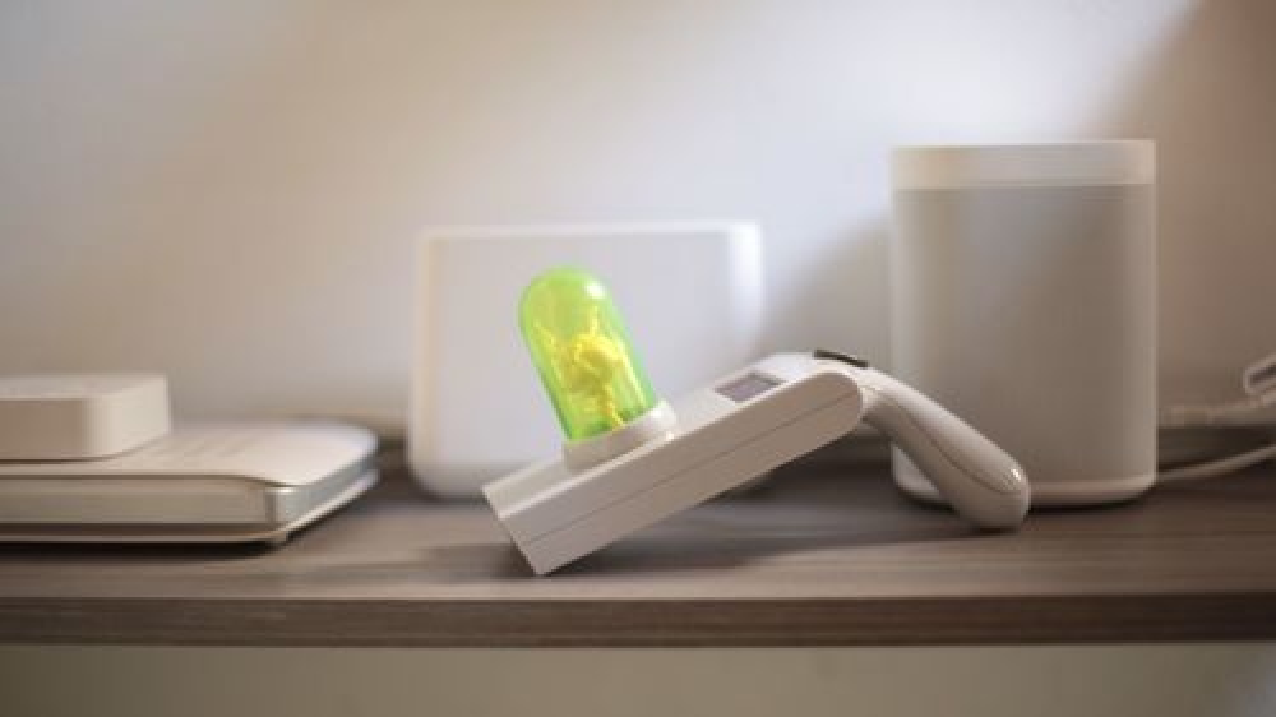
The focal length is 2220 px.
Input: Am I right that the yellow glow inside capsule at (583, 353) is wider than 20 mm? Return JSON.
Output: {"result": true}
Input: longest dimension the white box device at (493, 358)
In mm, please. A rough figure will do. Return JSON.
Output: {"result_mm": 184}
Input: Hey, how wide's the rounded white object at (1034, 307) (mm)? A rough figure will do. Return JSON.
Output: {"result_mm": 124}
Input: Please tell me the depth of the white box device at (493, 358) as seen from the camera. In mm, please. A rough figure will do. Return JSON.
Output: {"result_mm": 1096}
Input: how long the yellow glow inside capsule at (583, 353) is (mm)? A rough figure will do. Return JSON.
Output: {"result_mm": 78}
